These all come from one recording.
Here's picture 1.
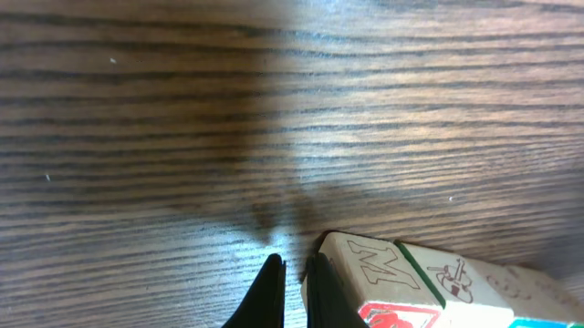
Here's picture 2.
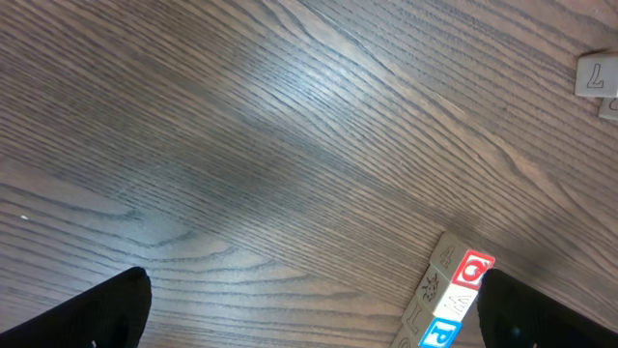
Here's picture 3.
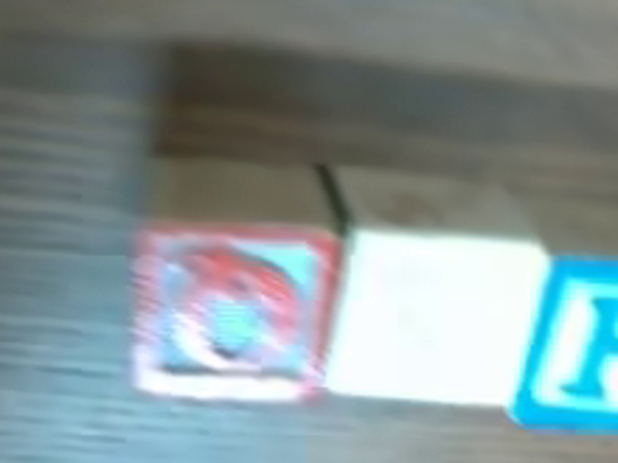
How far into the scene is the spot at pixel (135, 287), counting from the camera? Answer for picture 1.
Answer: 10.3 cm
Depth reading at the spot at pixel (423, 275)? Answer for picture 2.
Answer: 26.9 cm
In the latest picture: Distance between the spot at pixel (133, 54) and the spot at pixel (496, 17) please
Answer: 6.1 cm
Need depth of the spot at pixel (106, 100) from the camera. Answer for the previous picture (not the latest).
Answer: 18.1 cm
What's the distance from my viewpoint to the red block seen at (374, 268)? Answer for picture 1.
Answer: 9.5 cm
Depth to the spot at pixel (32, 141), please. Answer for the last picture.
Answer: 15.3 cm
